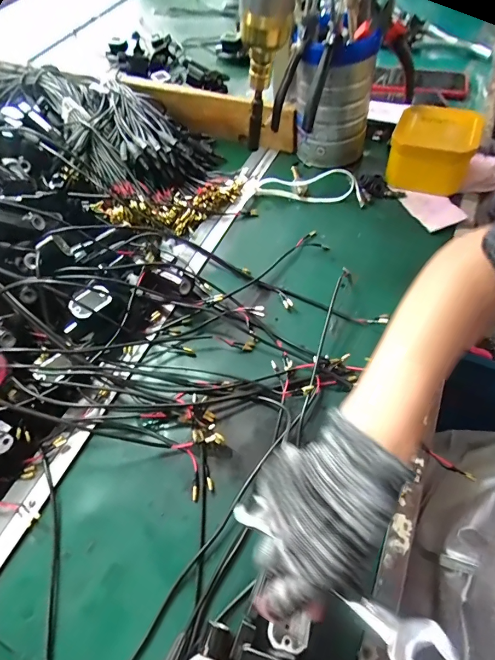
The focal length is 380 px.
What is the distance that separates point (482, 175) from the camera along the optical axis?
0.499 metres

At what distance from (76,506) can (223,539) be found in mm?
130

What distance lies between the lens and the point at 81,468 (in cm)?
34.3

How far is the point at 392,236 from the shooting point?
47.4 cm

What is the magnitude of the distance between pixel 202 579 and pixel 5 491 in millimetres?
188

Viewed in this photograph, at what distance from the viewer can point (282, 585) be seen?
8.56 inches

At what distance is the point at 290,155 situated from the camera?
1.942ft

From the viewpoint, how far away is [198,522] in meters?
0.314

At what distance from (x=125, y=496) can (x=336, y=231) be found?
38.4cm

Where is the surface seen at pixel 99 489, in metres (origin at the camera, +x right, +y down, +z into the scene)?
(-0.129, 0.139, 0.333)

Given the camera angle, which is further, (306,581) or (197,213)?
(197,213)

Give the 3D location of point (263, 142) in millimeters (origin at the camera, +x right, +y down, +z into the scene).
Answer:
(25, -296, 602)

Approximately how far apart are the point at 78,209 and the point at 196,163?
0.643 feet

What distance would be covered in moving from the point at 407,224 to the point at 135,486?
43.0 centimetres

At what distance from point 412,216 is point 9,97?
23.82 inches

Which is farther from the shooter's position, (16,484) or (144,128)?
(144,128)

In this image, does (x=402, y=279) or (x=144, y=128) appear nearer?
(x=402, y=279)

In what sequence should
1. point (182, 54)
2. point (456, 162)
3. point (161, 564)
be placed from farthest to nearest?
point (182, 54)
point (456, 162)
point (161, 564)

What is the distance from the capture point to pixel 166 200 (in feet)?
1.714

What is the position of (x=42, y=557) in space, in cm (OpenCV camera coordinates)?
(-16.4, 18.2, 30.4)

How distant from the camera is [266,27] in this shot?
0.291 m

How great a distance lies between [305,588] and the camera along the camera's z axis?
0.209 metres

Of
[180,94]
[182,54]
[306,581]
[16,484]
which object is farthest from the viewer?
[182,54]
